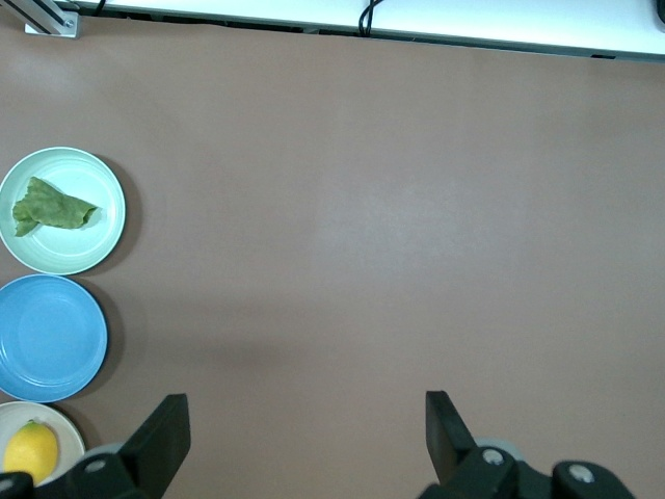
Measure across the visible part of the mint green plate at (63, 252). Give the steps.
Physical span ≈ 19.8 cm
Edge pixels: (62, 147), (62, 273)
Span in the image = 273 - 147 = 126 px
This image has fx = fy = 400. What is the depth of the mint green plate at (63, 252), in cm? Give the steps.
Distance from the camera = focal length × physical span / span in the image = 400 × 19.8 / 126 = 62.9 cm
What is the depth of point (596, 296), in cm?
64.2
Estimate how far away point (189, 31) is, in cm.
64.4
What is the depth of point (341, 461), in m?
0.64
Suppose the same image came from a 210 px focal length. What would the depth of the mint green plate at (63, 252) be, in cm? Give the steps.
Distance from the camera = focal length × physical span / span in the image = 210 × 19.8 / 126 = 33.0 cm
